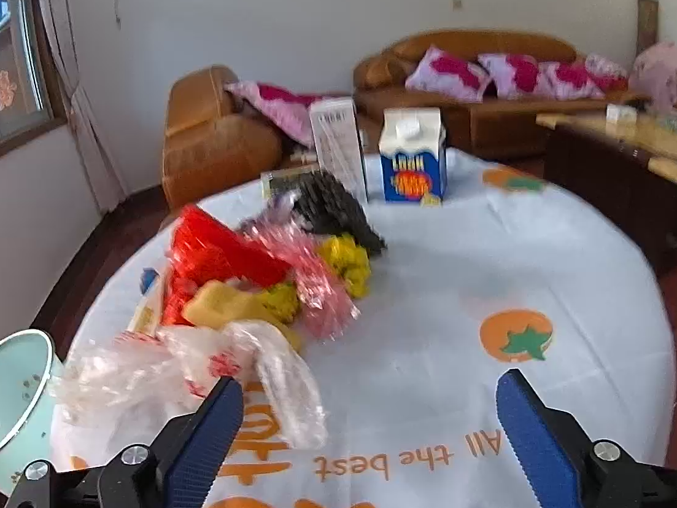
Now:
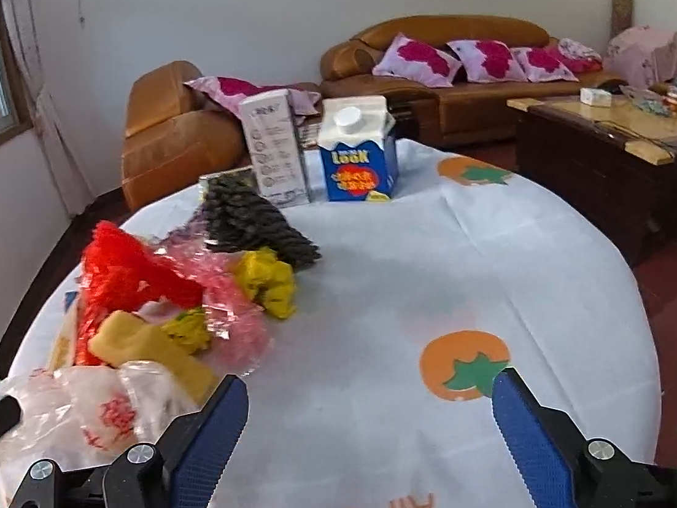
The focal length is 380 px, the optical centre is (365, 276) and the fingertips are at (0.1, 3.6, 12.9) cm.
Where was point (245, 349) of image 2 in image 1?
[331, 319]
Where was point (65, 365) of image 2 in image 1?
[152, 330]
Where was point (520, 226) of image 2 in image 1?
[557, 230]
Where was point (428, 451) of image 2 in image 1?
[492, 398]
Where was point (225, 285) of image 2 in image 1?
[314, 264]
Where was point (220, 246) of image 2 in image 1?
[311, 229]
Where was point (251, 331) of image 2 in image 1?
[336, 304]
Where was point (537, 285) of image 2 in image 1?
[573, 277]
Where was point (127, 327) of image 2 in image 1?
[226, 295]
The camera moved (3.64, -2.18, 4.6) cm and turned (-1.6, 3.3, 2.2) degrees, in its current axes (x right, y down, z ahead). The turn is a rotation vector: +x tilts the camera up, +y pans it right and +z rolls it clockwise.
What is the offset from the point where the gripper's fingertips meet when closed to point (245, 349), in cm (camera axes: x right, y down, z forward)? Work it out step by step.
Same point in image 1: (331, 319)
Lens distortion: too large to triangulate
Estimated depth ≈ 22.3 cm
Right of the camera ≈ -7.4 cm
Down from the camera ≈ 4.5 cm
Offset = (right, down, depth) - fingertips = (-7.4, 4.5, 22.3) - (0.1, 3.6, 12.9) = (-7.5, 0.9, 9.4) cm
Between the fingers? no
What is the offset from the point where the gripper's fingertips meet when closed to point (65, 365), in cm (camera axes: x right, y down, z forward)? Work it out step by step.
Same point in image 1: (152, 330)
Lens distortion: too large to triangulate
Estimated depth ≈ 21.3 cm
Right of the camera ≈ -22.5 cm
Down from the camera ≈ 6.6 cm
Offset = (right, down, depth) - fingertips = (-22.5, 6.6, 21.3) - (0.1, 3.6, 12.9) = (-22.6, 3.0, 8.4) cm
Between the fingers? no
